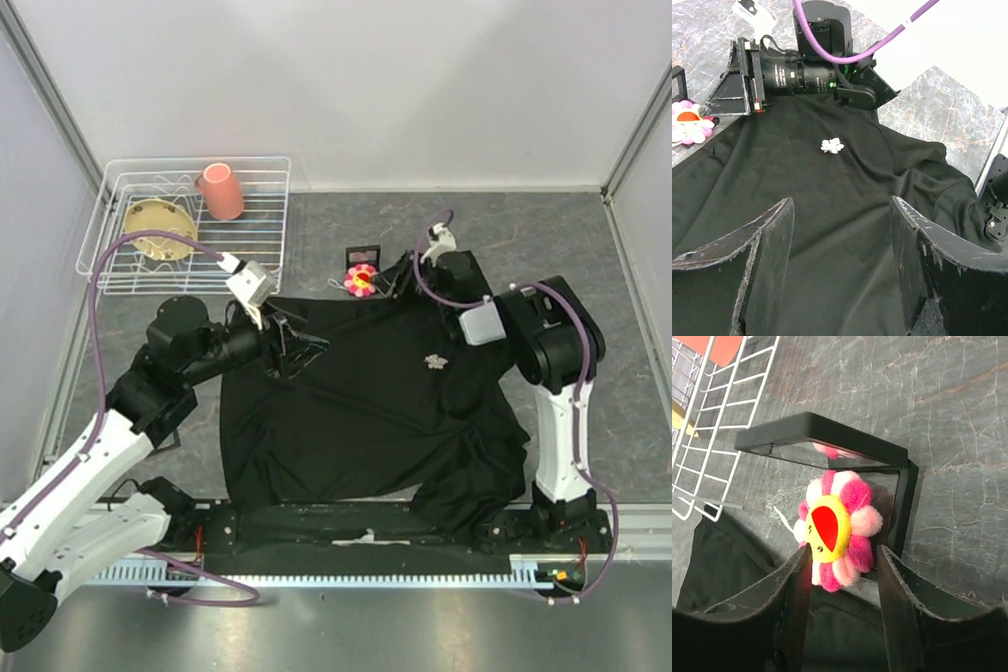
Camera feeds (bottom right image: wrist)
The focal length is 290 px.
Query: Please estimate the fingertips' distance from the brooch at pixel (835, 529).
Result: 17 millimetres
